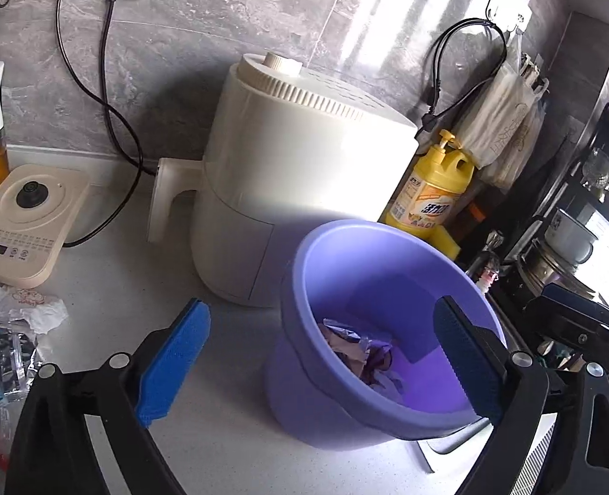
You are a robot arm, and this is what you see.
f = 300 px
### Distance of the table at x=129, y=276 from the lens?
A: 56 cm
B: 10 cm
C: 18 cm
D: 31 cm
D

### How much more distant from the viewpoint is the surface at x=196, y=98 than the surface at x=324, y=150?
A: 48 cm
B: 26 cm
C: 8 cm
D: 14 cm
D

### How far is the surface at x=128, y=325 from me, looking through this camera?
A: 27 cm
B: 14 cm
A

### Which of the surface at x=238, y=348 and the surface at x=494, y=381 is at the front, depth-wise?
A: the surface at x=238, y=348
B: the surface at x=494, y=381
B

